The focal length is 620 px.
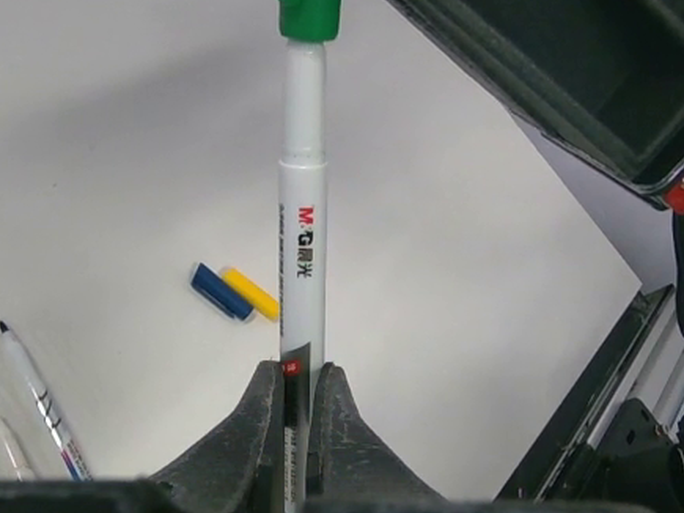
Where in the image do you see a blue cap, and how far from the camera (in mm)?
[209, 290], 360 mm

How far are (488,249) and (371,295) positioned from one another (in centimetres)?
14.5

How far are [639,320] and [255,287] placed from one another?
42.0 cm

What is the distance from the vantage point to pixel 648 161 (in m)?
0.123

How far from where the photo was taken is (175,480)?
79 millimetres

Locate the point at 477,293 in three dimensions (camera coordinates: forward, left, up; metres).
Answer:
(0.495, -0.108, -0.030)

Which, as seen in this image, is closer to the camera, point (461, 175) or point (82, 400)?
point (82, 400)

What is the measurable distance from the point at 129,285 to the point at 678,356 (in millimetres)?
532

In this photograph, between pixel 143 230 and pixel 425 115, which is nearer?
pixel 143 230

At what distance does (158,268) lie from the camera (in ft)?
1.169

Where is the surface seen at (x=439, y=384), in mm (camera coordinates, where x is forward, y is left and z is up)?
(428, -68, -90)

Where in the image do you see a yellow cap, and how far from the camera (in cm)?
(250, 295), 37.3 cm

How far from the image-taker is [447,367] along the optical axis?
44.0cm

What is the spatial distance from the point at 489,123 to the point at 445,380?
0.997 feet

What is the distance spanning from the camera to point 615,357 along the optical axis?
55.7 cm

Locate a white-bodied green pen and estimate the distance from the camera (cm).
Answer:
(302, 210), 12.4 cm

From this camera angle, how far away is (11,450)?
0.882 feet

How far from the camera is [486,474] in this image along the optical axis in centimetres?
41.3

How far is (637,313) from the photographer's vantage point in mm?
612

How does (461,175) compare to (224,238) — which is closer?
(224,238)
